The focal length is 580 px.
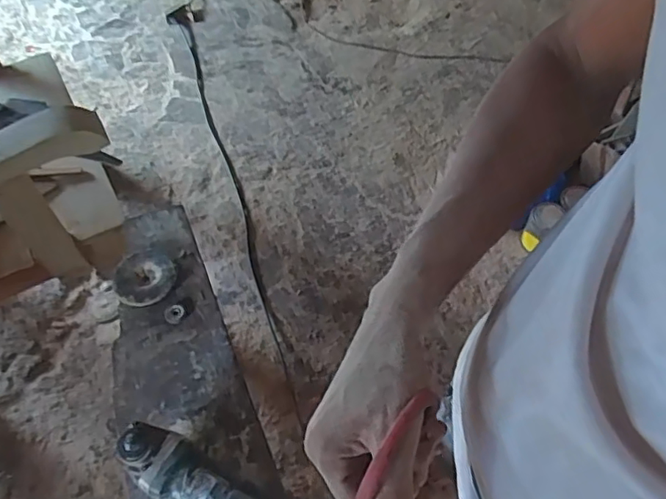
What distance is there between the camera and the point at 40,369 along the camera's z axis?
1.584 metres

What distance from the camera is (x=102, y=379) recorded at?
156.4 centimetres

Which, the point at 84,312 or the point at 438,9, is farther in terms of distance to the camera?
the point at 438,9

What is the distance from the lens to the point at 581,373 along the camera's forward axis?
30.3 cm

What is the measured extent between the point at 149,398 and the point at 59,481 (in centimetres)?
79.7

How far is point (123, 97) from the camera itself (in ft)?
7.036

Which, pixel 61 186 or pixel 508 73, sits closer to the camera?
pixel 508 73

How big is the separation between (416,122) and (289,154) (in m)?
0.463

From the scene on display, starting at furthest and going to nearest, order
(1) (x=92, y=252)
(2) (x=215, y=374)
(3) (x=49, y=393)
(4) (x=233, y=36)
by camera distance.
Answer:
1. (4) (x=233, y=36)
2. (3) (x=49, y=393)
3. (1) (x=92, y=252)
4. (2) (x=215, y=374)

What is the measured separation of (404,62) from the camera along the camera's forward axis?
7.265ft

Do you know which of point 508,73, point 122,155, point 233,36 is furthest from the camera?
point 233,36

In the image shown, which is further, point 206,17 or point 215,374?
point 206,17

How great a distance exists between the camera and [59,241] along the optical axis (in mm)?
1284

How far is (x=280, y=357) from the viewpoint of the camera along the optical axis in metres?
1.548

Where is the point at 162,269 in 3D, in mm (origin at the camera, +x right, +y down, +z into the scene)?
(-258, 31, 899)

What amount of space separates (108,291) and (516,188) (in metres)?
1.523

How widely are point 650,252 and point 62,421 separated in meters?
1.529

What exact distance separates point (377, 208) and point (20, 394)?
110.0 centimetres

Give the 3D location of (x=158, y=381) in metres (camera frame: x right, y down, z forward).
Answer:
(-0.241, 0.182, 0.817)

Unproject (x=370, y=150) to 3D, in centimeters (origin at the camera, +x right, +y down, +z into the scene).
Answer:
(12.6, -33.3, 194.1)

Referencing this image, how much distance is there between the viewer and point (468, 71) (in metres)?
2.118

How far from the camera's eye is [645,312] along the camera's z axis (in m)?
0.284

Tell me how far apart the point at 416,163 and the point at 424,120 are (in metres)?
0.216
